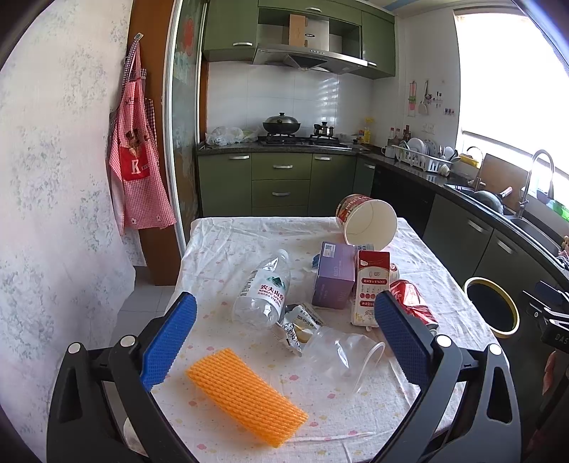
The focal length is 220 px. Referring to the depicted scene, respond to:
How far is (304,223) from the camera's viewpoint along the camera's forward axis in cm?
56.5

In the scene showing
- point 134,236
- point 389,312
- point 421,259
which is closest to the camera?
point 389,312

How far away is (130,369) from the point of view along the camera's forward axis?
1.90 inches

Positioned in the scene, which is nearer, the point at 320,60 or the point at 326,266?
the point at 326,266

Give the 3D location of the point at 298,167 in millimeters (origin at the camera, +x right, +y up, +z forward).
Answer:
(122, 520, 1633)

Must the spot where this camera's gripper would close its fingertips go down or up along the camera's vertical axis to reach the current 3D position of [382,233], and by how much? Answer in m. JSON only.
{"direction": "up", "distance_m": 0.040}

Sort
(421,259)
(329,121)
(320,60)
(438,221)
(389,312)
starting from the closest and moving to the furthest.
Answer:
(389,312)
(421,259)
(438,221)
(320,60)
(329,121)

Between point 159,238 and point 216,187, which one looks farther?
point 216,187

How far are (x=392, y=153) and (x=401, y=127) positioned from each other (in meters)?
0.374

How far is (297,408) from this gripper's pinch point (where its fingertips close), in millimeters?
159

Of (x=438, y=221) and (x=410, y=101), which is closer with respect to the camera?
(x=438, y=221)

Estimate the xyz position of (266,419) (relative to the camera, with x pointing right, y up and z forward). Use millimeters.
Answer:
(-16, -186, 162)

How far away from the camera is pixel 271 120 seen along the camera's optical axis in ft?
5.277

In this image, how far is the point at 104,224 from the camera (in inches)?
29.21

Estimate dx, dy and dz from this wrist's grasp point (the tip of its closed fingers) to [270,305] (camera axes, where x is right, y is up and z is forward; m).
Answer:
(-0.015, -0.058, 0.149)

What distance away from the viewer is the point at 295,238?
21.07 inches

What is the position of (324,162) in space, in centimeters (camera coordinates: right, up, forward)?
(33.3, 57.6, 164.5)

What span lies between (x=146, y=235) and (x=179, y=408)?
3.615ft

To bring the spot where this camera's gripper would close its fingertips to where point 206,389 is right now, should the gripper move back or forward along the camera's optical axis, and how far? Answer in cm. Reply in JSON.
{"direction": "forward", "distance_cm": 5.8}

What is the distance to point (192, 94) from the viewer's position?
1263 mm

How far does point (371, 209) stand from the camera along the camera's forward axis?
1.509ft

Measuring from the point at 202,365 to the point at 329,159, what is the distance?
1680mm

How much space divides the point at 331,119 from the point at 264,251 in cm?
198.6

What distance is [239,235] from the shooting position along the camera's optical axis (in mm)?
525

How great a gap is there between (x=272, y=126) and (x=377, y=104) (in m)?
1.209

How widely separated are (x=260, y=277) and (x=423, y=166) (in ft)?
4.798

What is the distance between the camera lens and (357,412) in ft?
0.608
